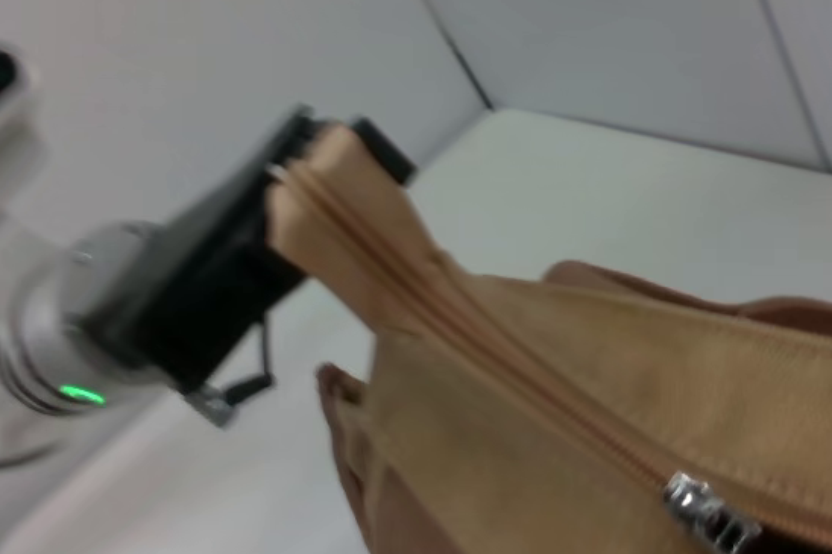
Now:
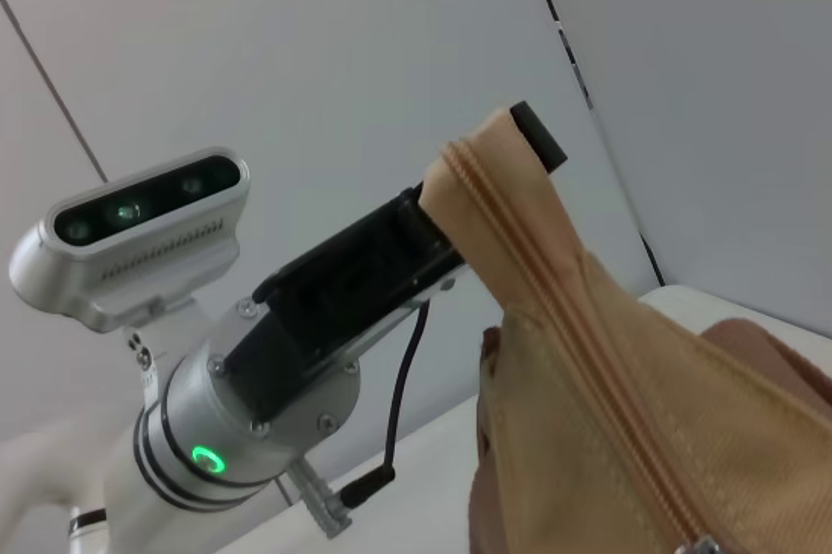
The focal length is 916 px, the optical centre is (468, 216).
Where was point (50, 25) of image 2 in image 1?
out of view
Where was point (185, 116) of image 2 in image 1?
out of view
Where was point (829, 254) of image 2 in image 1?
[634, 62]
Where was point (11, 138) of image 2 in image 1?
out of view
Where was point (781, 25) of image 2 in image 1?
out of view
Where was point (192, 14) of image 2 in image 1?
out of view
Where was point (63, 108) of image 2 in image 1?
out of view
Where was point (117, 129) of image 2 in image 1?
out of view
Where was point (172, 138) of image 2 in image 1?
out of view
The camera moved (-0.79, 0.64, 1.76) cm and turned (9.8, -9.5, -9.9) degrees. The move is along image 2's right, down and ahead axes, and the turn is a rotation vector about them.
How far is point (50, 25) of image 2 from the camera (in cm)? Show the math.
Match in image 1: out of view, so can't triangulate
Depth by eye ~ 68.1 cm
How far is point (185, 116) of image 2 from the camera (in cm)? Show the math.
Match in image 1: out of view, so can't triangulate
Depth by eye ~ 72.3 cm
